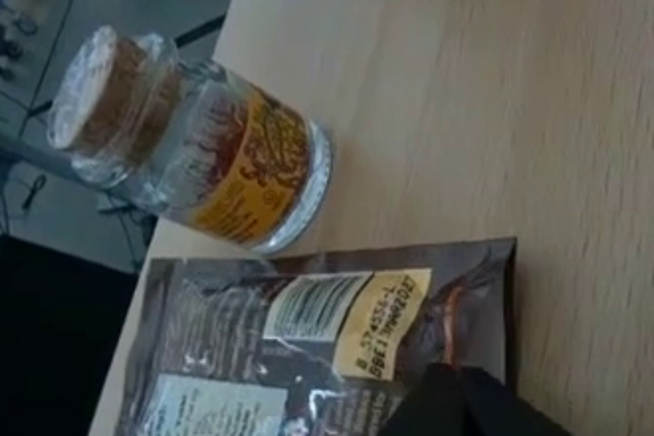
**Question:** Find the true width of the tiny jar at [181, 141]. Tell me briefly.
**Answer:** Approximately 39 millimetres.

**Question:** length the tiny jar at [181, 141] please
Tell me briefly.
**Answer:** Estimated 66 millimetres.

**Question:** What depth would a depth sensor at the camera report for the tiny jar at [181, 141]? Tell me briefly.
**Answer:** Maybe 150 millimetres.

